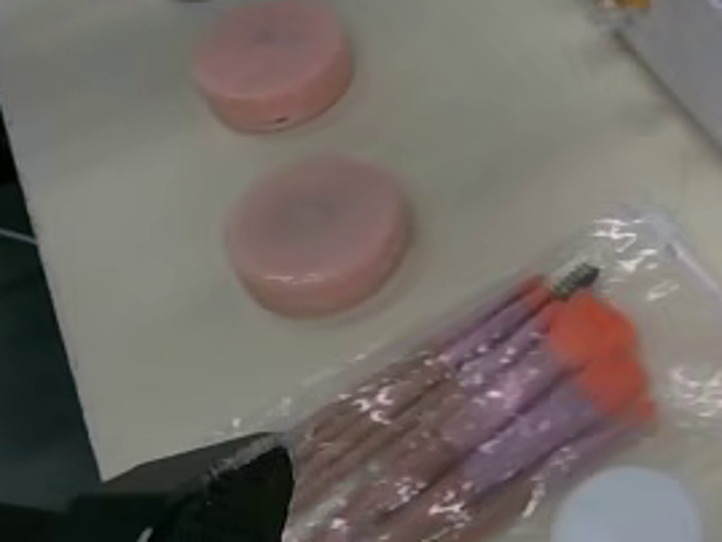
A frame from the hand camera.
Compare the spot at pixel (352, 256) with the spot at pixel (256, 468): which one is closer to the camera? The spot at pixel (256, 468)
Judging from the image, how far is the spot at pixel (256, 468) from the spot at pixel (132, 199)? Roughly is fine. 28 cm
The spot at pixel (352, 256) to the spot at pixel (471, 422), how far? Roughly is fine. 6 cm
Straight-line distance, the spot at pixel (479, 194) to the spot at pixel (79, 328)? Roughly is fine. 13 cm
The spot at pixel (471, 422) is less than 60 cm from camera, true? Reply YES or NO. YES
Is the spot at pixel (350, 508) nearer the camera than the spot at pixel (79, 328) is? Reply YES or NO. YES
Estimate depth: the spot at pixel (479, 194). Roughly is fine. 34 cm
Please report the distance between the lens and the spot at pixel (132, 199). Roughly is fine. 37 cm
